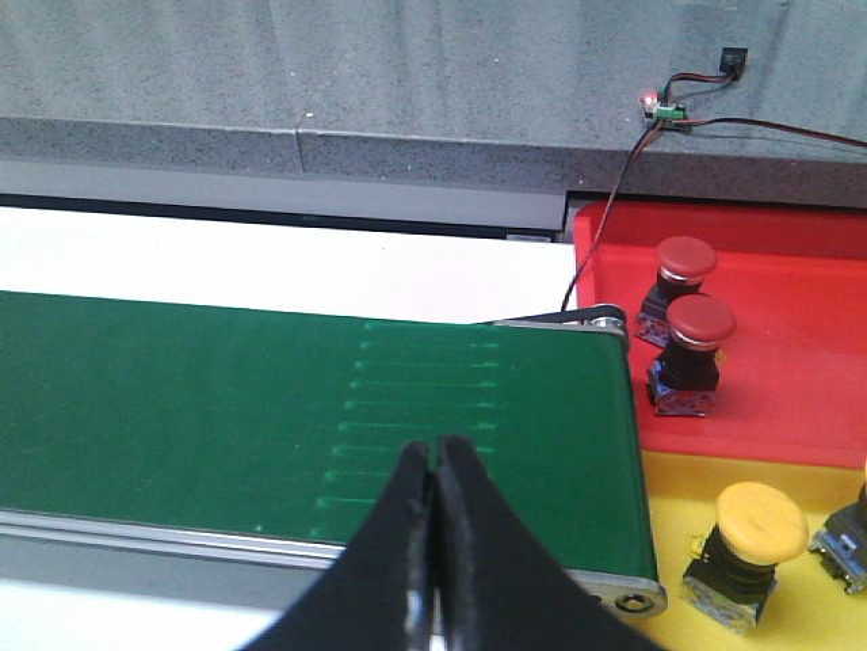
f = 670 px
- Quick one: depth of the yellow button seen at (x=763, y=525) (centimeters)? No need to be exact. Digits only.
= 29
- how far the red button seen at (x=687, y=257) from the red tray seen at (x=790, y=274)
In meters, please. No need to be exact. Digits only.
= 0.16
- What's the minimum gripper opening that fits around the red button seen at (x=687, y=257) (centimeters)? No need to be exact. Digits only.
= 4
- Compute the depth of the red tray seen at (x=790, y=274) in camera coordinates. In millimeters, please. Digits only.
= 536
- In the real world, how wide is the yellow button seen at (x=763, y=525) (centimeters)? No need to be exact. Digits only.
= 4
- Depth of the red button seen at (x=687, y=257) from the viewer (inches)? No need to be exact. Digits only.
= 17
